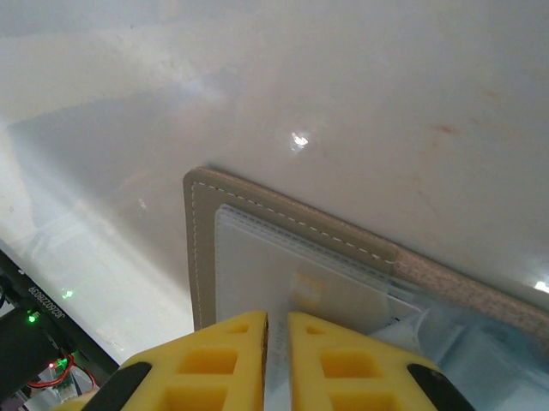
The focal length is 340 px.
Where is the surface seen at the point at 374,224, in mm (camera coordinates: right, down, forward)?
(22, 4, 73)

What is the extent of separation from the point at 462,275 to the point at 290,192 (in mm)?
41

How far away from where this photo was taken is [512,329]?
6.3 cm

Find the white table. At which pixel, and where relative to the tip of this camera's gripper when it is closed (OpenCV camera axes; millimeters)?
(386, 103), offset (19, -52, -34)

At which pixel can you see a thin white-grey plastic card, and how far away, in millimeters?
[292, 274], 92 millimeters

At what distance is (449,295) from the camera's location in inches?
2.66

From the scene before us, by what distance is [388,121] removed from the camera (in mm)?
61

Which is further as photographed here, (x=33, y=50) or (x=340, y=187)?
(x=33, y=50)

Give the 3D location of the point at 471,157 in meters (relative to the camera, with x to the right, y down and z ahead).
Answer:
(0.033, -0.008, 0.056)

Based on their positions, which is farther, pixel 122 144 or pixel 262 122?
pixel 122 144

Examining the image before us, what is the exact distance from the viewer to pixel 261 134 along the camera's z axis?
0.258 feet

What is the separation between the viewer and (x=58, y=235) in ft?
0.661

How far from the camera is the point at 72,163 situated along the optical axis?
14.3cm

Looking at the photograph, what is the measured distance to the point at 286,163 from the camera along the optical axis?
0.078 metres

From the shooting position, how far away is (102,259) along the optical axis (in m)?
0.178

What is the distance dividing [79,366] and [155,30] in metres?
0.339

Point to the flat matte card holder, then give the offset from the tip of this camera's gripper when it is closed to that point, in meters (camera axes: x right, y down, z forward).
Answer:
(202, 248), offset (-0.025, -0.019, 0.018)

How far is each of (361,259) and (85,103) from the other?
104 mm

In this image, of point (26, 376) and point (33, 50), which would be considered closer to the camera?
point (33, 50)
